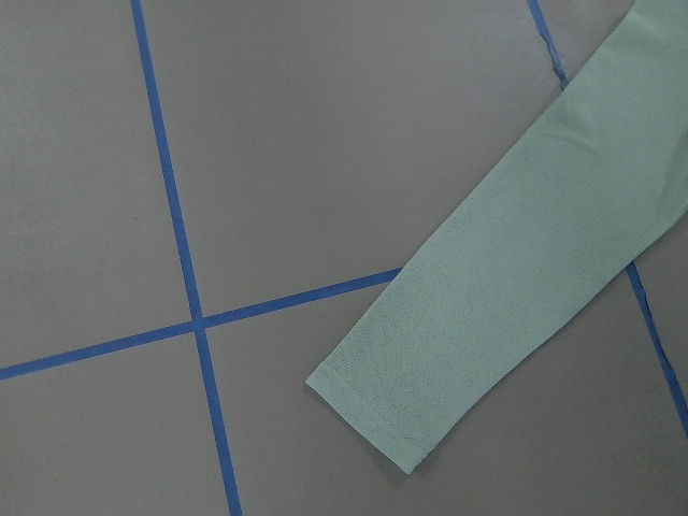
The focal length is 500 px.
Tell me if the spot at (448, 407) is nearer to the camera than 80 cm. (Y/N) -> Y.
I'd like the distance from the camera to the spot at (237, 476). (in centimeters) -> 43.2
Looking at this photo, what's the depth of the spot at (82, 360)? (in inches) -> 17.8
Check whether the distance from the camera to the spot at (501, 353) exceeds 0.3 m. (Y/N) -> Y.
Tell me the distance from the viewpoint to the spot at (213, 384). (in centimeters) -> 44.7
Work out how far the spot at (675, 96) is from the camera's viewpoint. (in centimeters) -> 49.6
